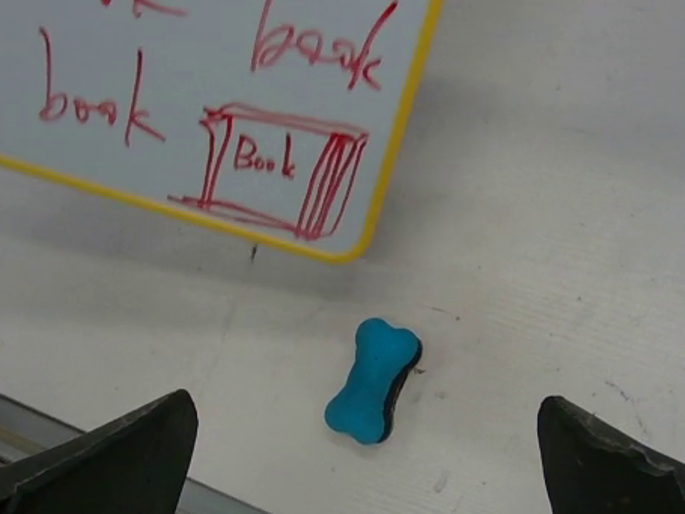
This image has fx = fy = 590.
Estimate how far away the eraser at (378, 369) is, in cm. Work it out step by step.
Actual span ≈ 7.1 cm
Edges: (352, 437), (395, 326)
Apparent span = √((395 - 352)² + (437 - 326)²) = 119 px
Depth = focal length × actual span / apparent span = 590 × 7.1 / 119 = 35.2 cm
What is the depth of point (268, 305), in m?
0.397
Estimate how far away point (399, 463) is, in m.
0.362
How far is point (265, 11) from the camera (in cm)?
24.9
